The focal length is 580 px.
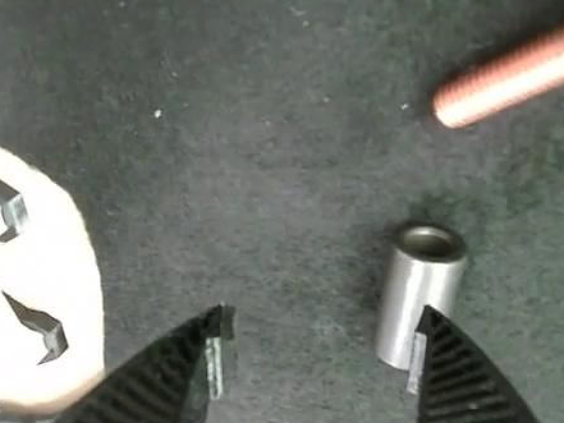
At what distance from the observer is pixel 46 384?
0.231 meters

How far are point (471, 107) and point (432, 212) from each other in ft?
0.100

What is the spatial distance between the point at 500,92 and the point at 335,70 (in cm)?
3.6

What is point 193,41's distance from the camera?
0.140 meters

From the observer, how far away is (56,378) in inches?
8.92

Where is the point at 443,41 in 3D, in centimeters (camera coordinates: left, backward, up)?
(-3.4, -12.3, 3.6)

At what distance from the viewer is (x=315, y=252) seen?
159 mm

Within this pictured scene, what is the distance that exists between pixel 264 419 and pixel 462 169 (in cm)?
11.7

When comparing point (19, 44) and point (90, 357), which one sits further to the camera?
point (90, 357)

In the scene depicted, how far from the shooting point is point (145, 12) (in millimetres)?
140

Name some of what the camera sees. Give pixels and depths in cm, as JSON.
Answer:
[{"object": "copper bolt", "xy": [548, 63], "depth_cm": 11.1}, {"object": "sleeve", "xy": [420, 294], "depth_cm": 13.6}]

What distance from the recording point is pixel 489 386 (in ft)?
0.327

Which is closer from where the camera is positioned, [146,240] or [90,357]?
[146,240]

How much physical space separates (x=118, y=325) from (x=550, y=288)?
0.452 feet

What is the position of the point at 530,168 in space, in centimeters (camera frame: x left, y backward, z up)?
(-5.5, -13.1, 1.0)

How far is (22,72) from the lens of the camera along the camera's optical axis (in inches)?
6.30

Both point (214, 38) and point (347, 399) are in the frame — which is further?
point (347, 399)

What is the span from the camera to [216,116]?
14.8 cm
